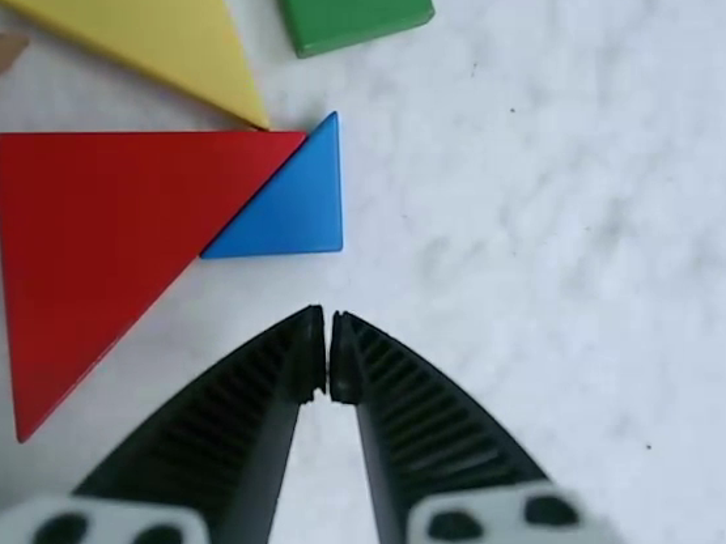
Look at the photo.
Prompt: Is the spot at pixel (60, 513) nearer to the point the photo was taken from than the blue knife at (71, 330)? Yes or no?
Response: This image doesn't seem to have a blue knife in it.

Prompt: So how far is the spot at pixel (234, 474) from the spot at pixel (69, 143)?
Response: About 10.5 cm

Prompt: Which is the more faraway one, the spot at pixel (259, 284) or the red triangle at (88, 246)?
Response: The spot at pixel (259, 284)

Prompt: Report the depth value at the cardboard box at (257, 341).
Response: This photo doesn't show any cardboard box.

